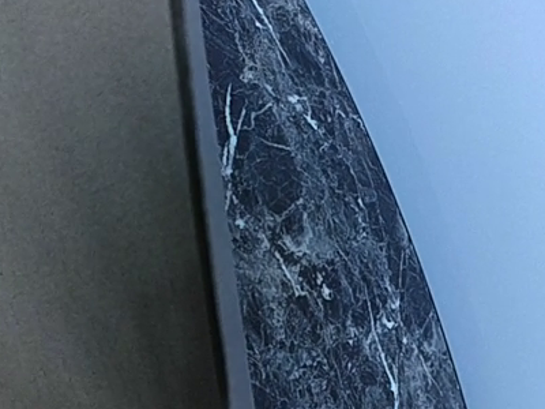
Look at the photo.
The range from the camera to the point at 329,295 is 0.405 meters.
The point at 245,278 and the point at 269,57 differ in depth, and the closer of them is the point at 245,278.
In this image, the depth of the point at 508,175 is roughly 0.459 meters.
In this image, the depth of the point at 463,68 is roughly 0.444 meters.
From the viewpoint of this photo, the point at 399,12 is 0.455 meters away.
